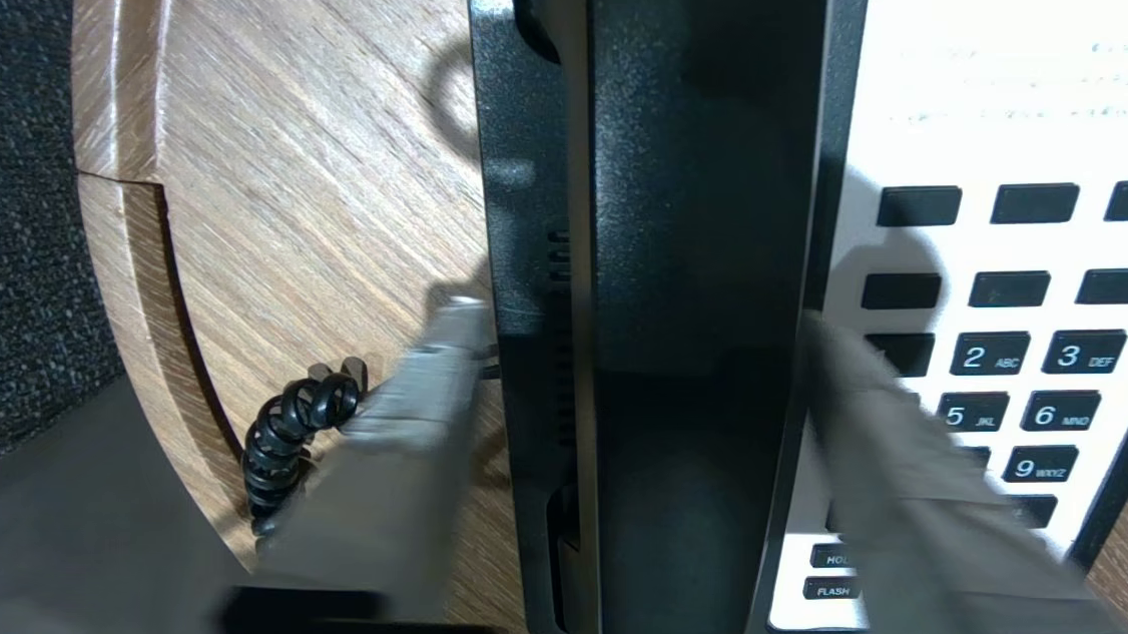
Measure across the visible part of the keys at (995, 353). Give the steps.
Physical size: about 1.5 cm
Opposite edges: (954, 353), (1025, 353)
Apparent size = 1025 - 954 = 71 px
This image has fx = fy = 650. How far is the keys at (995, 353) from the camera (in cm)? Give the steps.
Distance from the camera = focal length * physical size / apparent size = 650 * 1.5 / 71 = 13.7 cm
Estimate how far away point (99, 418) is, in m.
0.371
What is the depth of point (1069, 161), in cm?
12.1
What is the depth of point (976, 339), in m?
0.138
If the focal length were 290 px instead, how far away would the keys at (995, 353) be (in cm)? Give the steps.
Distance from the camera = focal length * physical size / apparent size = 290 * 1.5 / 71 = 6.1 cm
